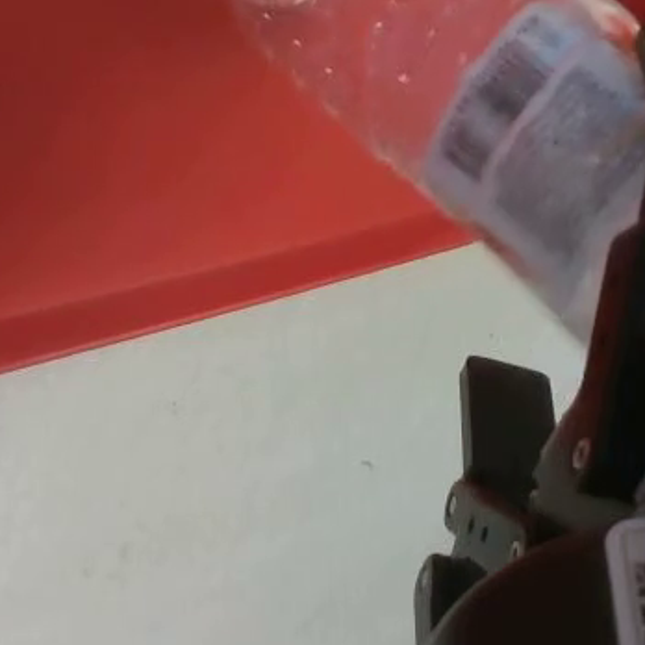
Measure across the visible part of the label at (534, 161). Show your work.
Actual size ~ 4.4 cm
Edges: (478, 227), (628, 55)
Apparent size = sqrt((628 - 478)**2 + (227 - 55)**2) = 228 px
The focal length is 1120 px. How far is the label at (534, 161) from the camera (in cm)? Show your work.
Depth = focal length * actual size / apparent size = 1120 * 4.4 / 228 = 21.6 cm
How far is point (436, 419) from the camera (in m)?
0.568
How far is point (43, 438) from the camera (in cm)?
39.4
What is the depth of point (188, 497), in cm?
47.6
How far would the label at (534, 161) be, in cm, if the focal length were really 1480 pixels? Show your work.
Depth = focal length * actual size / apparent size = 1480 * 4.4 / 228 = 28.6 cm
